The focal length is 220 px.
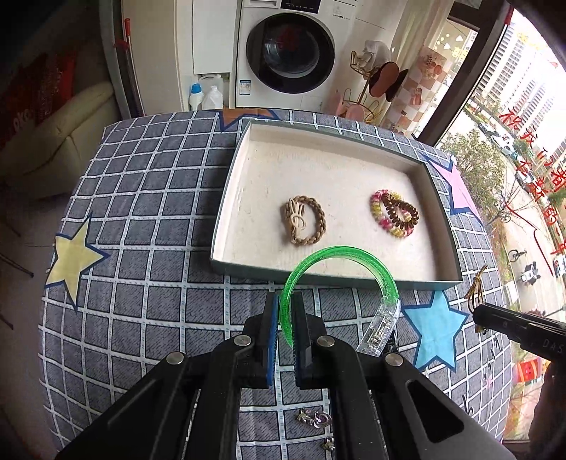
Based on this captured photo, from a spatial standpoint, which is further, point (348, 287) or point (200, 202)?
point (200, 202)

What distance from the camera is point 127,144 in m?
0.267

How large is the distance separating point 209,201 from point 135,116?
1.069m

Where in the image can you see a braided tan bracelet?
[304,220]

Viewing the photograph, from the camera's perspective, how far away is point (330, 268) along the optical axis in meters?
0.221

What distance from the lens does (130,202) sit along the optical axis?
22.3 cm

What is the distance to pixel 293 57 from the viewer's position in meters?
0.828

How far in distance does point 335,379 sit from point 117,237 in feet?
0.849

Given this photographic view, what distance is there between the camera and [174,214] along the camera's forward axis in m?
0.226

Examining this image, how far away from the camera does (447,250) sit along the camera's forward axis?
238 mm

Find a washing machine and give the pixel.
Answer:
(290, 53)

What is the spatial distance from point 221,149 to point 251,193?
97 millimetres

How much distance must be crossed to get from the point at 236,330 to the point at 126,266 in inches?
5.45

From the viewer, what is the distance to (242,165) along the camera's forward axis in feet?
0.875

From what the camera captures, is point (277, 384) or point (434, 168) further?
point (434, 168)

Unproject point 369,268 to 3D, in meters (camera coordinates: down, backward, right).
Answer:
(0.018, -0.137, 0.056)

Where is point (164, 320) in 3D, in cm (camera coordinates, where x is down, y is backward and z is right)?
(7.4, -17.4, -11.5)

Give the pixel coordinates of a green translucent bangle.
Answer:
(340, 253)

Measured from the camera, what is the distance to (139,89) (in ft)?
2.129

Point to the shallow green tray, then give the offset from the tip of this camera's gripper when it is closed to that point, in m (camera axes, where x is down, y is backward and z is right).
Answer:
(226, 212), offset (-0.065, -0.092, -0.061)

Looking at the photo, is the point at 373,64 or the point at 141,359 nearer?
the point at 141,359
